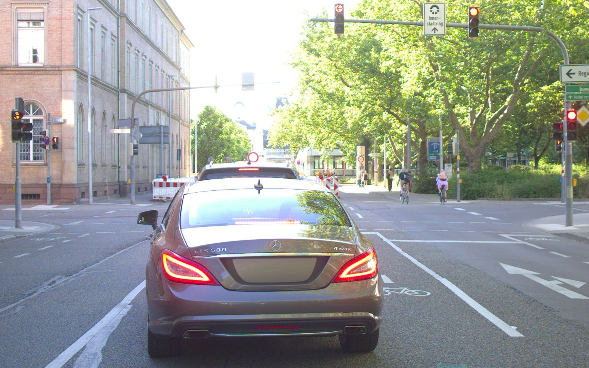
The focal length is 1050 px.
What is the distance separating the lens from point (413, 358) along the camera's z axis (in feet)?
27.9

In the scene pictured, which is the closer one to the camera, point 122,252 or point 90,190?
point 122,252

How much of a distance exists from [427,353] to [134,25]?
51.8m

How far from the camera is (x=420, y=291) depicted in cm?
1320

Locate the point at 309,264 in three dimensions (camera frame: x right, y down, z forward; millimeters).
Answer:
(107, 583, 7633)

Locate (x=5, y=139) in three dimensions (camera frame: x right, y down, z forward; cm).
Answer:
(-1267, -194, 4620)

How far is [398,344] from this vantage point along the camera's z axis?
9200 millimetres

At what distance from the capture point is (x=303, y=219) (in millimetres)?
8493

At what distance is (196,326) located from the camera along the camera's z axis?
24.4 feet

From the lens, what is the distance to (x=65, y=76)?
1818 inches

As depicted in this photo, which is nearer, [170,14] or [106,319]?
[106,319]

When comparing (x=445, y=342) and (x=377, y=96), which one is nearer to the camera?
(x=445, y=342)

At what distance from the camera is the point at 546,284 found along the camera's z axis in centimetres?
1426

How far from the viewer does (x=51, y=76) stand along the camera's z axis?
151 feet

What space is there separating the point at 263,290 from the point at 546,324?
413 cm

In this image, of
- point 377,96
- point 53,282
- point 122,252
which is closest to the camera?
point 53,282

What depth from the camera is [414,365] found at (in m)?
8.29

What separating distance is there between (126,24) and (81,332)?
49.3 m

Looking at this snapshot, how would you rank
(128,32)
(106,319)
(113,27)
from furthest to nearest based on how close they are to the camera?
(128,32)
(113,27)
(106,319)

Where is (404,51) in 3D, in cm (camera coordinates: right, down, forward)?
(610, -726, 5819)

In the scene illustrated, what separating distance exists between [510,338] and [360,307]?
2.55 m

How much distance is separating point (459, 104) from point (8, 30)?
73.5 feet

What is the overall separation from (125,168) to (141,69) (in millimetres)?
6991
